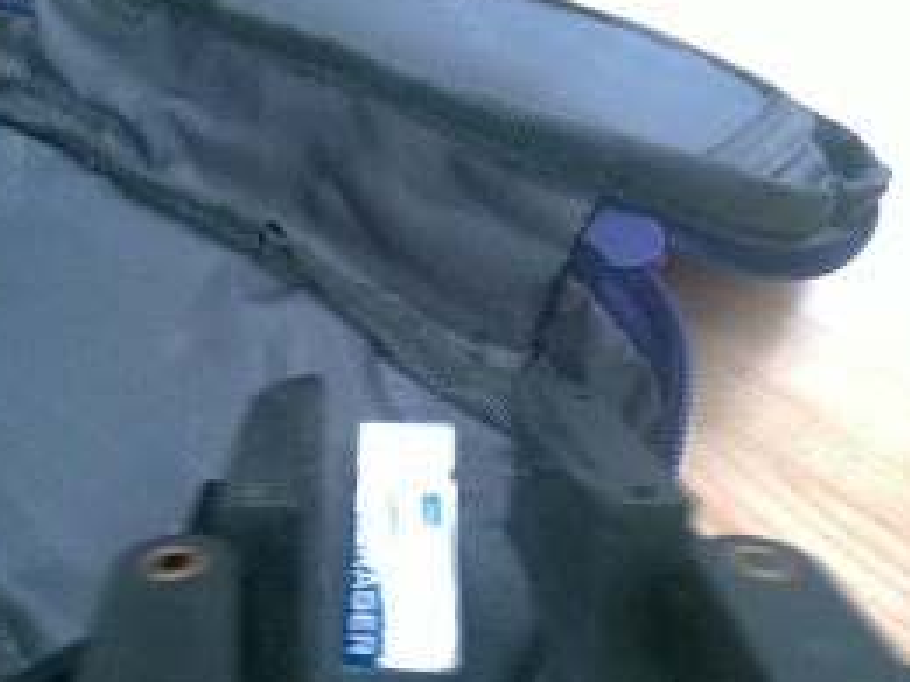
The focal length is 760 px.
[INFO] longest side of the white eraser: 4.2 centimeters
[INFO] the white eraser observed depth: 12.2 centimeters
[INFO] the white eraser real width: 1.6 centimeters
